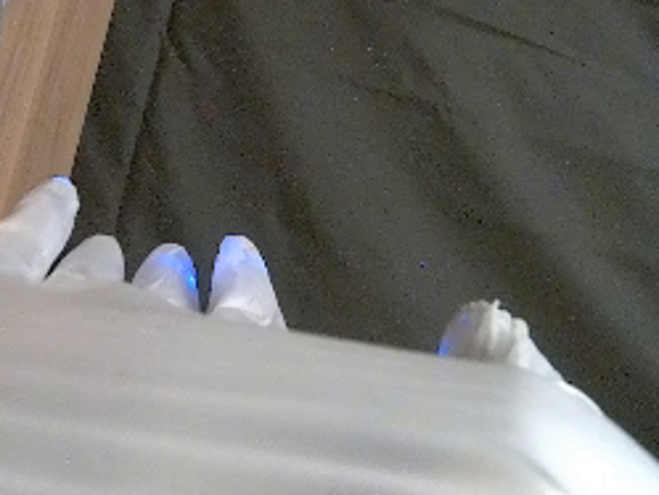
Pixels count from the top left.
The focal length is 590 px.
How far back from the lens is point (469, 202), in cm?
About 59.7 cm from the camera.

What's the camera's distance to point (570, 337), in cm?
62.4 cm or so.

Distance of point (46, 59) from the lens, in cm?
Estimated at 33.5 cm.

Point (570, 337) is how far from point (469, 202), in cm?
15.2 cm or so.

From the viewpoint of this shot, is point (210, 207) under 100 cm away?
yep

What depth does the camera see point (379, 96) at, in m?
Somewhere near 0.573 m.

